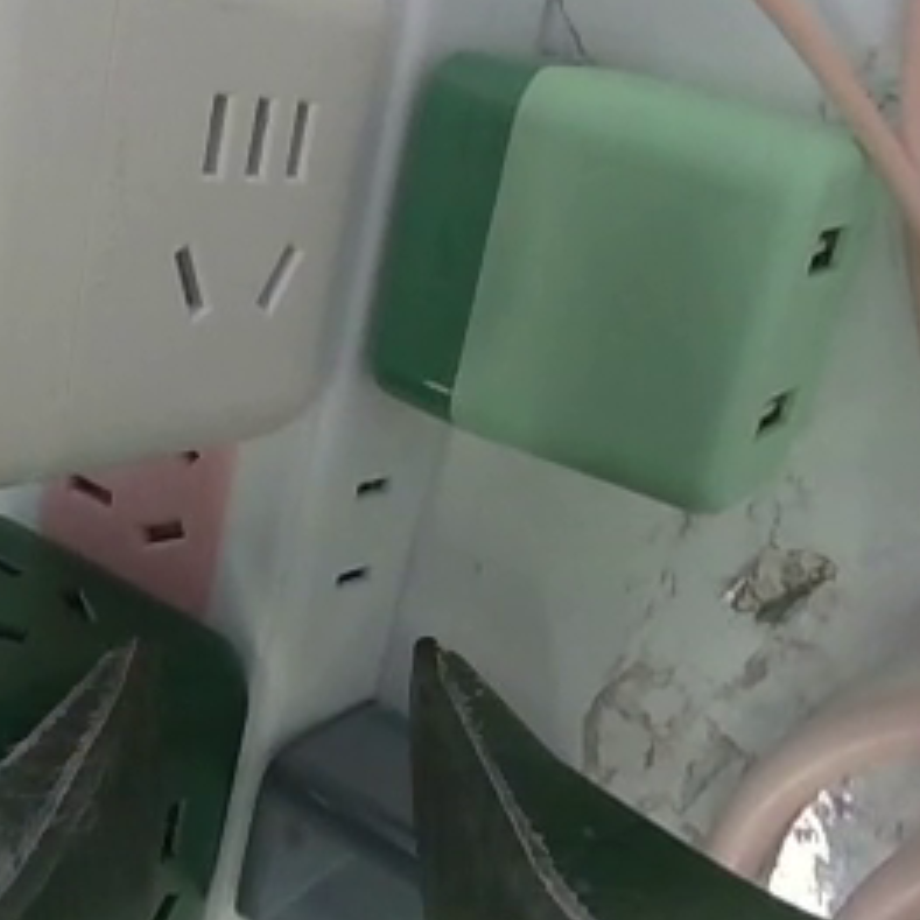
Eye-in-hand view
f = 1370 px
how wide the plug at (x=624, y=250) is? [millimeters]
My estimate is 49 mm.
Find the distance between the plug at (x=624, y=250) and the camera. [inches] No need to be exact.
Estimated at 5 in.
